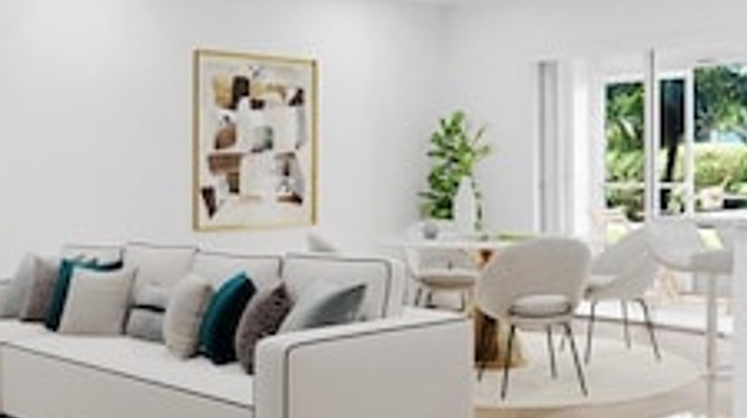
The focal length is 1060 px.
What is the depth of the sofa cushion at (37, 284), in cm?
559.8
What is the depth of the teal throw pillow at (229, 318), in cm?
432.4
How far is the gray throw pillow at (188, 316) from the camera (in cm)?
452.9
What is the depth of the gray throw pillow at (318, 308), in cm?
392.6
